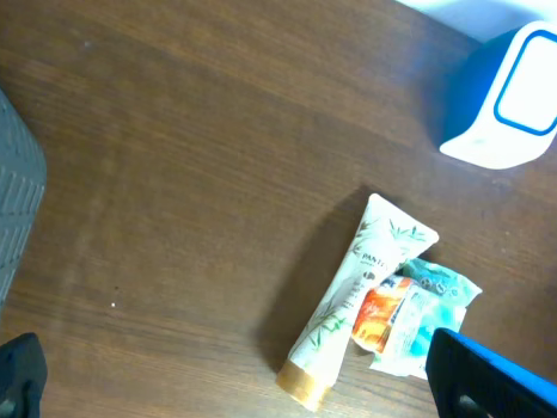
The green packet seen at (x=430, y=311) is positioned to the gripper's right.
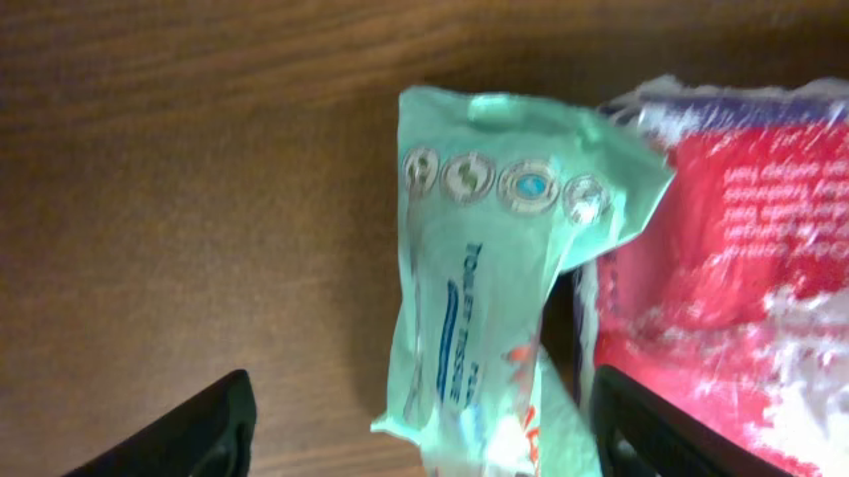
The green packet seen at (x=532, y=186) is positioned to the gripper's right.
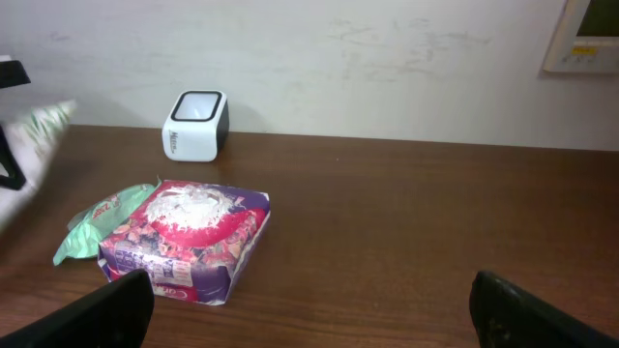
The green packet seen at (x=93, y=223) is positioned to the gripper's left.
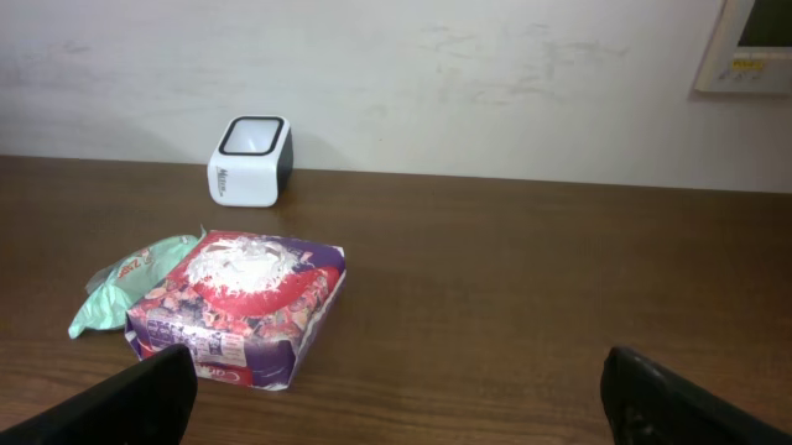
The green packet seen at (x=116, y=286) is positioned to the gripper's left.
